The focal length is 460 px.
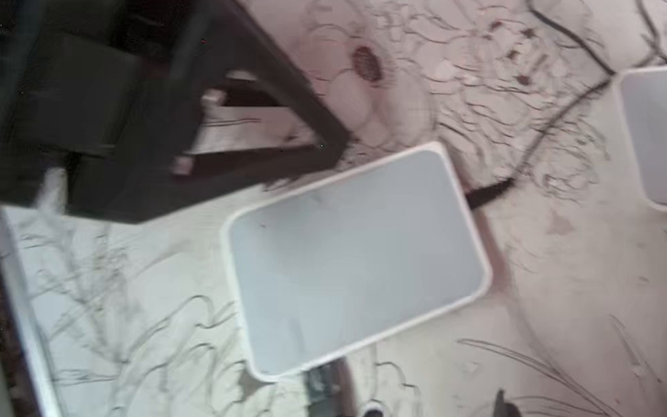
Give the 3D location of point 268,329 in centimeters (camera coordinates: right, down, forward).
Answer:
(-2.3, 4.5, 20.1)

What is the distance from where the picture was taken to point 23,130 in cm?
12.0

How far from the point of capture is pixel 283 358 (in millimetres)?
197

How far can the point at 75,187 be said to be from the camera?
0.14 metres

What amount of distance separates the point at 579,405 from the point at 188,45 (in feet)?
0.64

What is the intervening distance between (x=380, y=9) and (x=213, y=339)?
179mm

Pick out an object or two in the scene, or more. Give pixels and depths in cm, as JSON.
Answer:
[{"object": "dark plug", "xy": [324, 410], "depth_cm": 19.8}]

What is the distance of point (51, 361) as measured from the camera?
237 mm

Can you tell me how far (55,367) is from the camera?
0.24 m

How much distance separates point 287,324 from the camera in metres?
0.20

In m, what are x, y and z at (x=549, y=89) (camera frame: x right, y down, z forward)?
(0.116, -0.060, 0.224)

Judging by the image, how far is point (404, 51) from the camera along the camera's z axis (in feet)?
0.80

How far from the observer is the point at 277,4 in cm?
26.6

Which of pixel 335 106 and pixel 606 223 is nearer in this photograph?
pixel 606 223

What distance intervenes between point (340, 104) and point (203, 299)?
0.356ft

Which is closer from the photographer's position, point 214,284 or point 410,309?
point 410,309

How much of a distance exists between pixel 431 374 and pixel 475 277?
0.152 feet

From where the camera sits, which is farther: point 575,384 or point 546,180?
point 546,180
